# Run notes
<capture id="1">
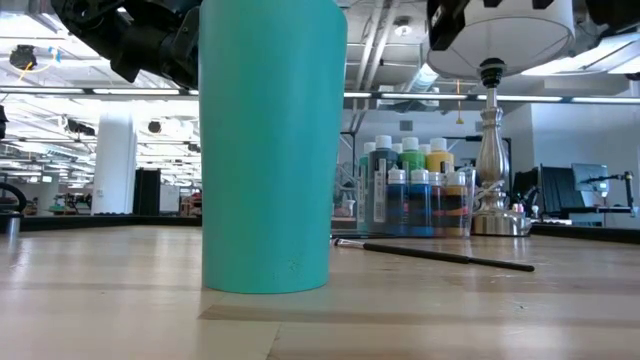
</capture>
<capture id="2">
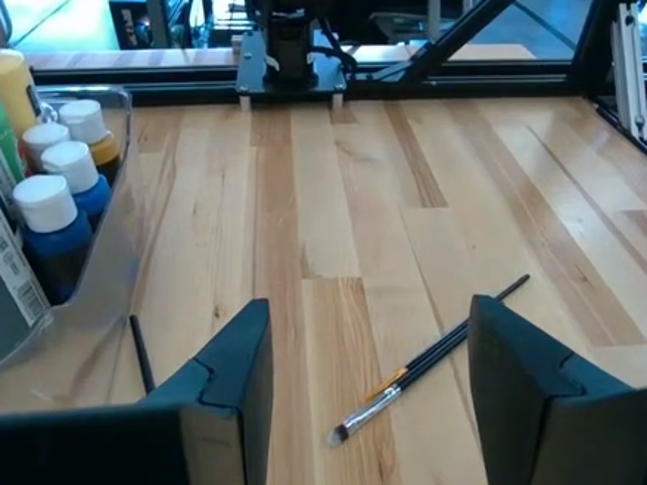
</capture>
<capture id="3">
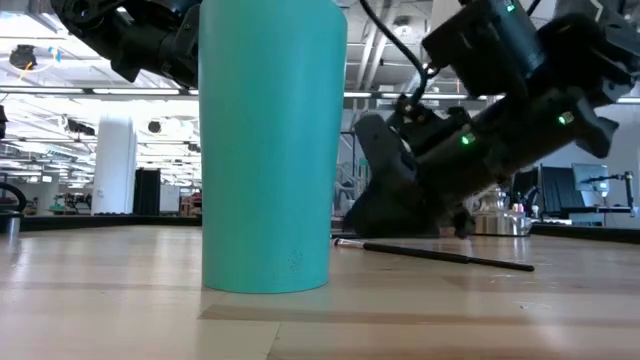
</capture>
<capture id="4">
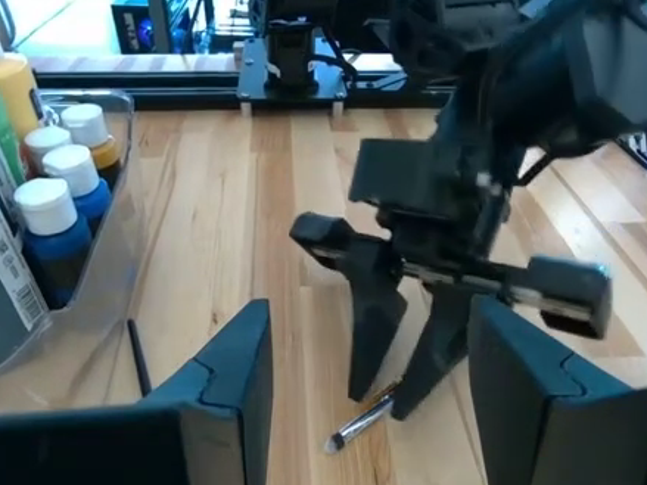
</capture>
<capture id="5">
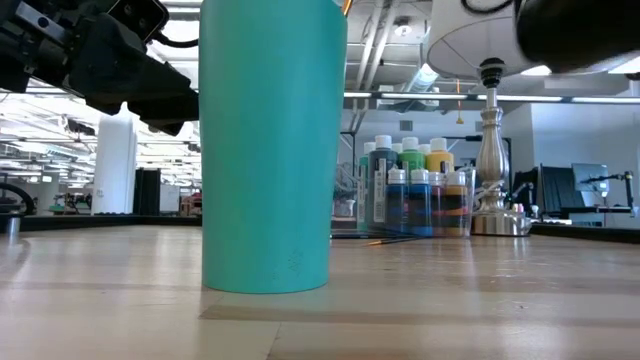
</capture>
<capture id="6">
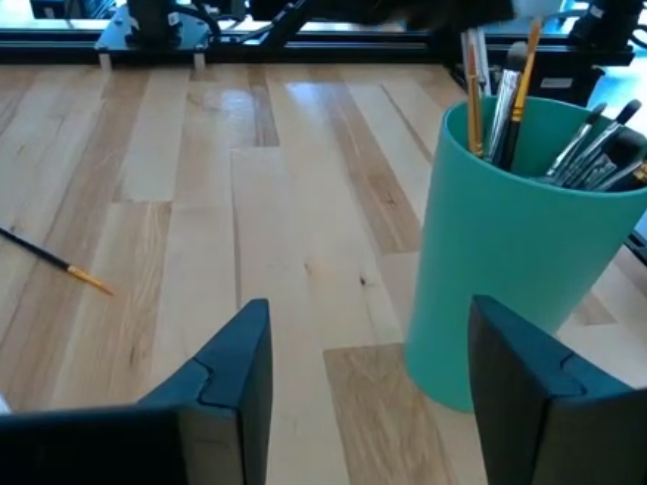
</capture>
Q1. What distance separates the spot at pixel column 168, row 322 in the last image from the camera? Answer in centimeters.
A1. Depth: 25.9 centimeters.

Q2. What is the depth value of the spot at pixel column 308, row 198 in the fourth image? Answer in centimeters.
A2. I'd estimate 42.9 centimeters.

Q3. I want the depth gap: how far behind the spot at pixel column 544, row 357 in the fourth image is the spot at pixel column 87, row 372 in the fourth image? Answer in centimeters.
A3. 21.0 centimeters.

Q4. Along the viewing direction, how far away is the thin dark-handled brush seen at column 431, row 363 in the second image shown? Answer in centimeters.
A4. About 28.9 centimeters.

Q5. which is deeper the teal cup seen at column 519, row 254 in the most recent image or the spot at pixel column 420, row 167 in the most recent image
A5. That would be the spot at pixel column 420, row 167 in the most recent image.

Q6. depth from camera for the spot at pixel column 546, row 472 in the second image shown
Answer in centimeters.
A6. It's roughly 6.1 centimeters from the lens.

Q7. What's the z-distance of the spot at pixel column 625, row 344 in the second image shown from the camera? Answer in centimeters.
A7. The camera is 30.5 centimeters from the spot at pixel column 625, row 344 in the second image shown.

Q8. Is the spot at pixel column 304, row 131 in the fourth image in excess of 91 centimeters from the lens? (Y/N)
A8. N

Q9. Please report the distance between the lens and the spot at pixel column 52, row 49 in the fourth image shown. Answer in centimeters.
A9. It's roughly 273.0 centimeters from the lens.

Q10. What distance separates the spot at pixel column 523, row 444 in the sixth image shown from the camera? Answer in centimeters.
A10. Maybe 7.1 centimeters.

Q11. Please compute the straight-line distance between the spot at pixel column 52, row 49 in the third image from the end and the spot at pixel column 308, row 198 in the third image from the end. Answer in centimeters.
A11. About 298.8 centimeters.

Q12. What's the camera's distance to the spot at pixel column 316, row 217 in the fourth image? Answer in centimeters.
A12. Roughly 30.3 centimeters from the viewpoint.

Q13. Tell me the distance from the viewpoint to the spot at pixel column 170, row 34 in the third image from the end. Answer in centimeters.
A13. Around 178.2 centimeters.

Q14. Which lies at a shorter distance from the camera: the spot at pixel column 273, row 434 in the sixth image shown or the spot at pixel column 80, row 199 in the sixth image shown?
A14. The spot at pixel column 273, row 434 in the sixth image shown is nearer the lens.

